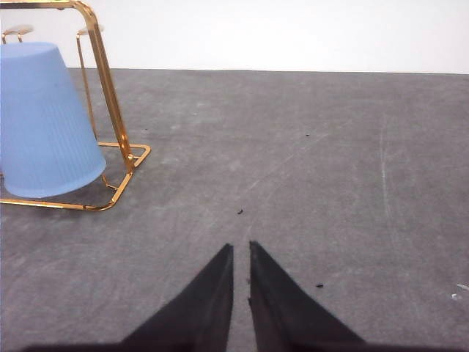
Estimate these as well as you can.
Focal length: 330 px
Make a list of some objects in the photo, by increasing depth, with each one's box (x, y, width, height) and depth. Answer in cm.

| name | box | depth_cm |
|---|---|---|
| light blue plastic cup | [0, 43, 106, 155] | 25.7 |
| gold metal rack | [0, 0, 151, 211] | 40.6 |

